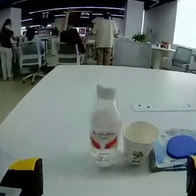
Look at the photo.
(1) What's the grasp width for the bottle seen at 105,127?
a) 4.9 cm
b) 9.5 cm
Solution: a
(2) Checking: how far is the bottle seen at 105,127 from the white power strip seen at 164,106?
a) 181.9 cm
b) 62.6 cm
c) 36.7 cm
d) 106.7 cm
Solution: c
(3) Quick one: depth of the blue packs seen at 189,145?
a) 31.1 cm
b) 45.0 cm
Solution: a
(4) What's the range from the camera to the bottle seen at 105,127?
a) 10.3 cm
b) 21.2 cm
Solution: b
